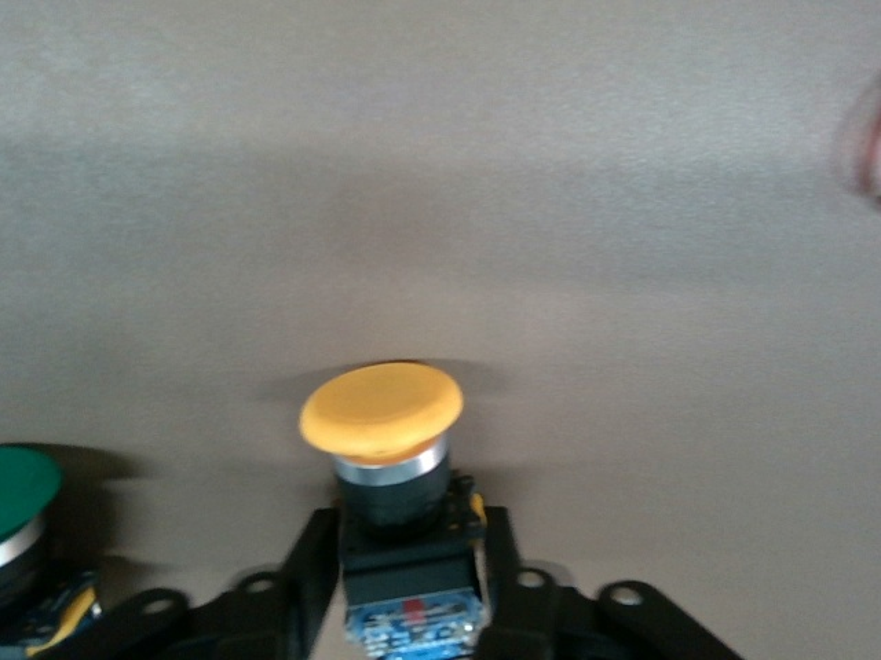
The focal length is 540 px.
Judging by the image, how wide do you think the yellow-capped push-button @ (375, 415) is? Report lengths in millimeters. approx. 38 millimeters
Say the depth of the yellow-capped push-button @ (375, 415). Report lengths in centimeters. approx. 12.6 centimeters
